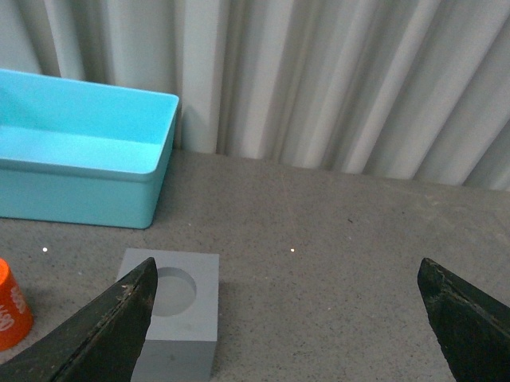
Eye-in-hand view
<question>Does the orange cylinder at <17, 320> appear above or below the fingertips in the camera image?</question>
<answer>below</answer>
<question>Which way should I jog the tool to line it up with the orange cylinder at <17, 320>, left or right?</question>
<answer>left</answer>
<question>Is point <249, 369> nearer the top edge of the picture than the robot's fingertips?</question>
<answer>no</answer>
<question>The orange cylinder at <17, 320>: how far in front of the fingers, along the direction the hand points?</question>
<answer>10.7 centimeters</answer>
